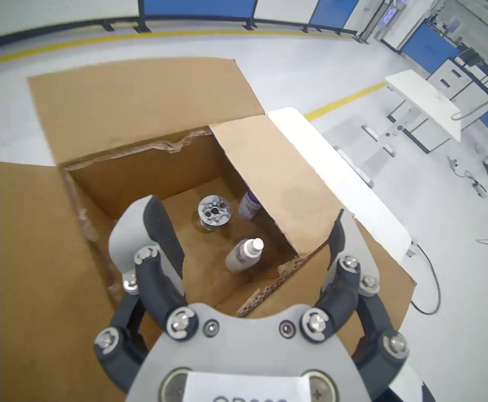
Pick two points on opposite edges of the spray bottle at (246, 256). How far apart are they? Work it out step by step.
Physical span: about 3.9 cm
Endpoints: (235, 245), (255, 264)
Apparent span = sqrt((255 - 235)^2 + (264 - 245)^2) = 28 px
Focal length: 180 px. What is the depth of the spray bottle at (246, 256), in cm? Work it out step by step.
Depth = focal length * physical span / apparent span = 180 * 3.9 / 28 = 25.1 cm
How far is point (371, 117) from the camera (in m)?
2.18
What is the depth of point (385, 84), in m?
2.90
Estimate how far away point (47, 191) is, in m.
0.16
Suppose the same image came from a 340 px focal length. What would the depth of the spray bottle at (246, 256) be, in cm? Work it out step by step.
Depth = focal length * physical span / apparent span = 340 * 3.9 / 28 = 47.4 cm
